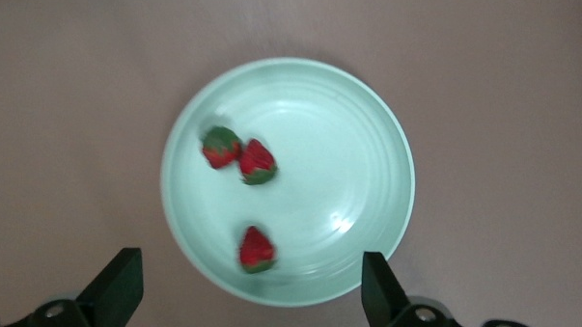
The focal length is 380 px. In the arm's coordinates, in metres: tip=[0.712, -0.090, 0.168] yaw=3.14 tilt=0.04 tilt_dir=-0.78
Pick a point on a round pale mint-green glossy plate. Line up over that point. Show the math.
Round pale mint-green glossy plate: at (336, 203)
Spot straight below the gripper: (269, 191)
Gap right in the image ≈ 0.057 m
Gap up in the image ≈ -0.010 m
Image right, in the arm's axes = (cos(yaw), sin(yaw)) = (cos(3.14), sin(3.14)) = (-1.000, 0.002)
Image up, in the arm's axes = (-sin(yaw), cos(yaw)) = (-0.002, -1.000)
Move = gap right · image right + gap up · image up = 0.057 · (-1.000, 0.002) + (-0.010) · (-0.002, -1.000) = (-0.057, 0.010) m
Goal = tip + move = (0.712, -0.090) + (-0.057, 0.010) = (0.655, -0.080) m
Length of the move = √((-0.057)² + 0.010²) = 0.058 m
Lined up before the move (within 0.02 m)? 0.058 ≥ 0.02, so no
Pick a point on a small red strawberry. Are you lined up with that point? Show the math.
Small red strawberry: at (257, 252)
Spot straight below the gripper: (269, 191)
Gap right in the image ≈ -0.010 m
Gap up in the image ≈ -0.045 m
Image right, in the arm's axes = (cos(yaw), sin(yaw)) = (cos(3.14), sin(3.14)) = (-1.000, 0.002)
Image up, in the arm's axes = (-sin(yaw), cos(yaw)) = (-0.002, -1.000)
Move = gap right · image right + gap up · image up = -0.010 · (-1.000, 0.002) + (-0.045) · (-0.002, -1.000) = (0.010, 0.045) m
Goal = tip + move = (0.712, -0.090) + (0.010, 0.045) = (0.722, -0.045) m
Length of the move = √(0.010² + 0.045²) = 0.046 m
Lined up (within 0.02 m)? 0.046 ≥ 0.02, so no
